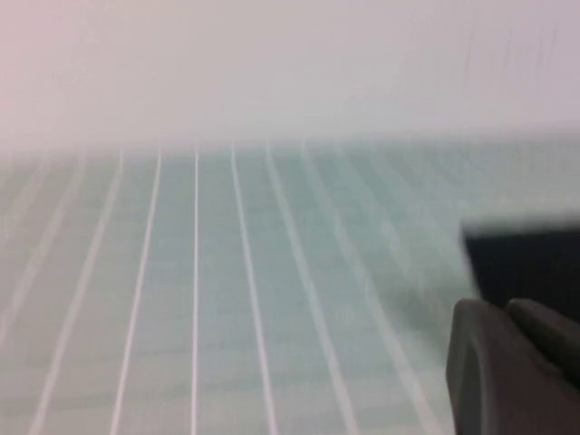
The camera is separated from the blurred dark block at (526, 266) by 39.1 cm.
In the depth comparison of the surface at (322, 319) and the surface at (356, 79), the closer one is the surface at (322, 319).
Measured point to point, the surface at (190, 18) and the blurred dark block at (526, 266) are 49.7 cm apart.
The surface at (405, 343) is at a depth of 41.9 cm.
